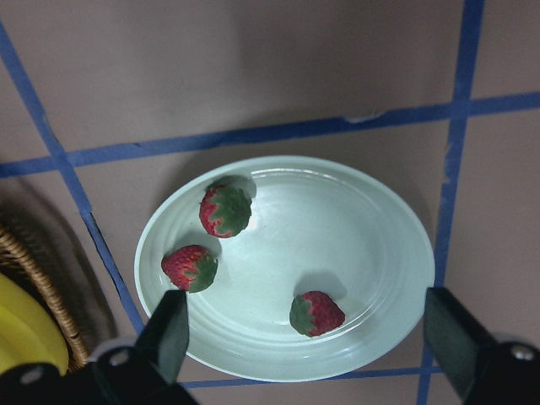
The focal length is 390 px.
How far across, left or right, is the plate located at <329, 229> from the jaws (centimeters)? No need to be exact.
The left-right offset of the plate located at <329, 229> with respect to the end effector is 2 cm right.
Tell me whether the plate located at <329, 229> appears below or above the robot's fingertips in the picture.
The plate located at <329, 229> appears above the robot's fingertips in the picture.
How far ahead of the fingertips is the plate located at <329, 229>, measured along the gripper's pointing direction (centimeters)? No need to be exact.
The fingertips would draw level with the plate located at <329, 229> after a forward move of 10 cm.
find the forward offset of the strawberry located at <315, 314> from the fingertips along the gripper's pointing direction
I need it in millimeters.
The forward distance from the fingertips along the tool axis to the strawberry located at <315, 314> is 109 mm.
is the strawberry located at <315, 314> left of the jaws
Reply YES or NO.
NO
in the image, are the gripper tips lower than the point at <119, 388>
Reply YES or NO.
NO.
